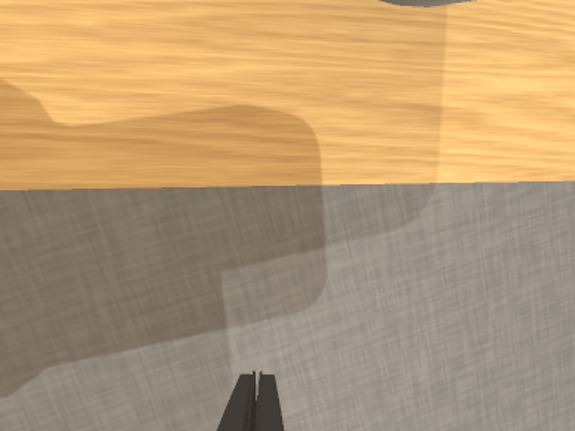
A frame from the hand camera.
If I'm looking through this camera, how far away is the surface at 189,147 in m?
Answer:
~0.163 m
I'm trying to figure out how much farther back the surface at 346,257 is than the surface at 128,150. Any idea in m?
Answer:
~0.025 m
From where this photo was taken, how far away is the surface at 210,293 in m?
Answer:
~0.175 m
Quick one: depth of the surface at 291,210 in m?
Answer:
~0.176 m
